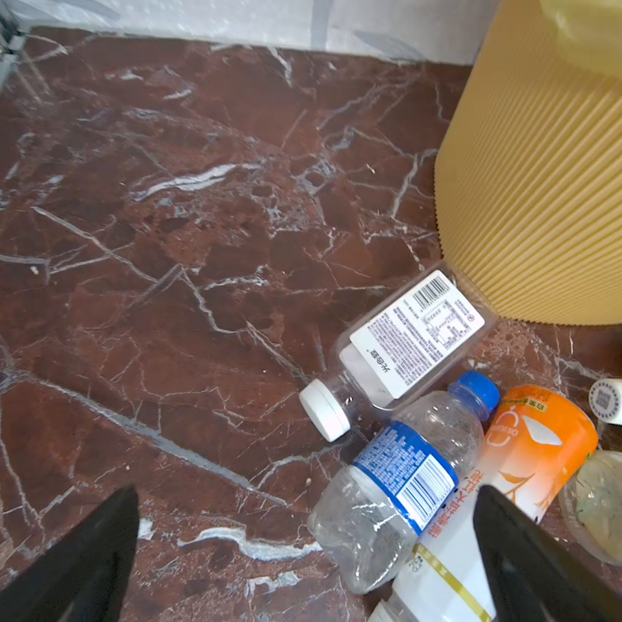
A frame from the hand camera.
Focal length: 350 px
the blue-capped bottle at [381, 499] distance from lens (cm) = 20.6
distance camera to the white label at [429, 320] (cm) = 26.3
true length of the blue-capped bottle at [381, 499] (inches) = 6.0
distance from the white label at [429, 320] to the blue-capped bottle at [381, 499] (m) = 0.123
